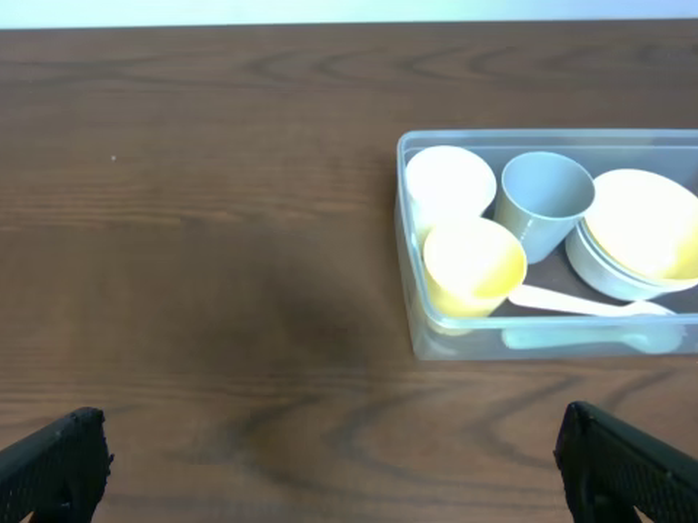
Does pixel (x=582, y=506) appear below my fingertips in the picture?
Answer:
Yes.
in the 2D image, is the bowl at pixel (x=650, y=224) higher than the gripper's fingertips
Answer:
Yes.
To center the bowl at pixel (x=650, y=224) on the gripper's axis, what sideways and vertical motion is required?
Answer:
Right by 11.7 inches, down by 3.3 inches.
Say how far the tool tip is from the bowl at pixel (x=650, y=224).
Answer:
Approximately 17.7 inches.
